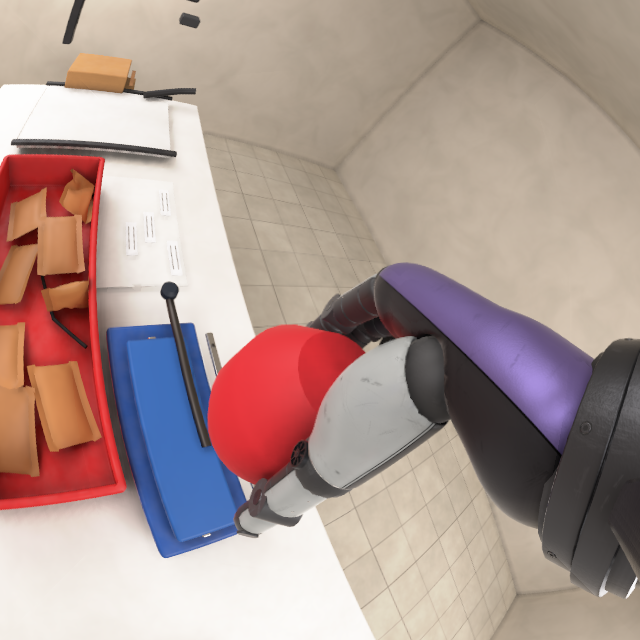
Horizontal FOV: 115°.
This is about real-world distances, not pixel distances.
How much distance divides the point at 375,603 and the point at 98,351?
1.944 metres

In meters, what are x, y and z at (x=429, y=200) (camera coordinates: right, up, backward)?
(1.031, 1.125, -2.733)

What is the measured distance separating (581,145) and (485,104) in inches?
37.92

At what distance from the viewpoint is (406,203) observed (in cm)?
292.8

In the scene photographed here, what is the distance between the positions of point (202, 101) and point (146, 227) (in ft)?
7.067

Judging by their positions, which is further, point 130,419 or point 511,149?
point 511,149

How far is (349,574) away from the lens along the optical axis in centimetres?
136.3

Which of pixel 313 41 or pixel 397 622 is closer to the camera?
pixel 397 622

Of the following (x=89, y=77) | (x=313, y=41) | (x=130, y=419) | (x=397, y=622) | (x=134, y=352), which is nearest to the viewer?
(x=130, y=419)

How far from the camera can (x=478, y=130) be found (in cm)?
225.2

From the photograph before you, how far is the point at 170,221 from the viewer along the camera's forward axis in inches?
36.12

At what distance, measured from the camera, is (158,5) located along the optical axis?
1.229 m

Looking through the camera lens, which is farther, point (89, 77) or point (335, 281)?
point (335, 281)

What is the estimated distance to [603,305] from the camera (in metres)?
1.660

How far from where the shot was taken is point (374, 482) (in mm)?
1785

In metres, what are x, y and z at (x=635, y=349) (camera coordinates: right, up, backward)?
(0.094, -0.009, -0.061)

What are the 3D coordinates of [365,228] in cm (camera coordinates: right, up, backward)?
(48.8, 98.1, -329.4)

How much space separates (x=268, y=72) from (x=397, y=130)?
147.9 cm

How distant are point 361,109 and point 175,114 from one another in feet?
7.685

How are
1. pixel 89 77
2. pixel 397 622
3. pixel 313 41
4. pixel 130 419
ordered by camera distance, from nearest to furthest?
pixel 130 419, pixel 89 77, pixel 397 622, pixel 313 41

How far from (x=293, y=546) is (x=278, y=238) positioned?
2.103 meters

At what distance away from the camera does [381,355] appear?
135mm

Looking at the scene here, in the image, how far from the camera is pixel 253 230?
2.252m
